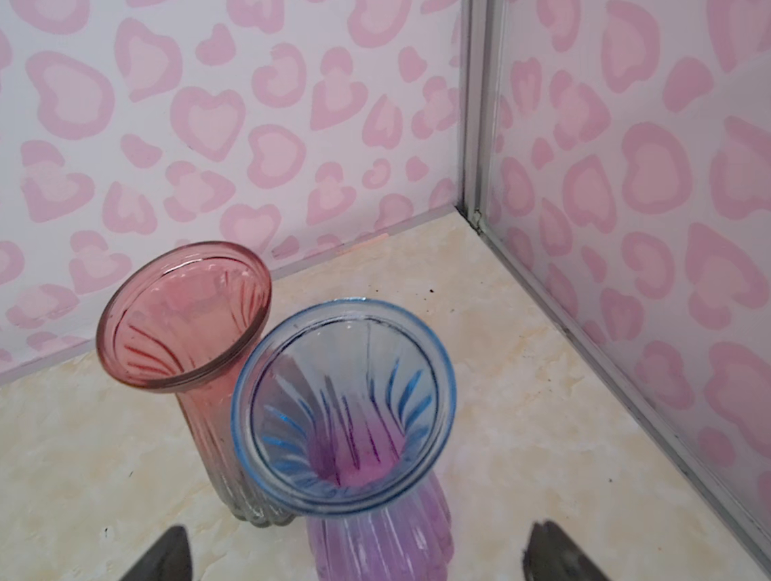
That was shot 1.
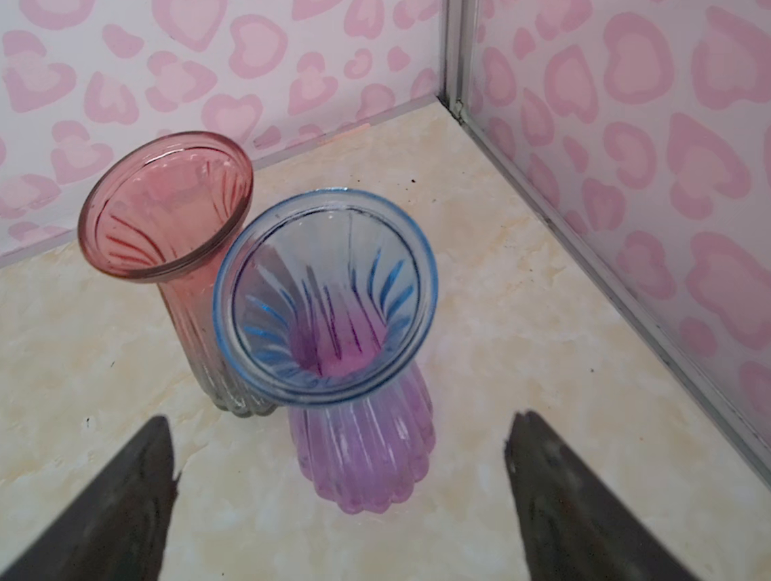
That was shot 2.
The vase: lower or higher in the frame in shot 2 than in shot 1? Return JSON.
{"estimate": "higher"}
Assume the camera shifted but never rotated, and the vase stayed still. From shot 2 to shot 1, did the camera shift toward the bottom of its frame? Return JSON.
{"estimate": "no"}
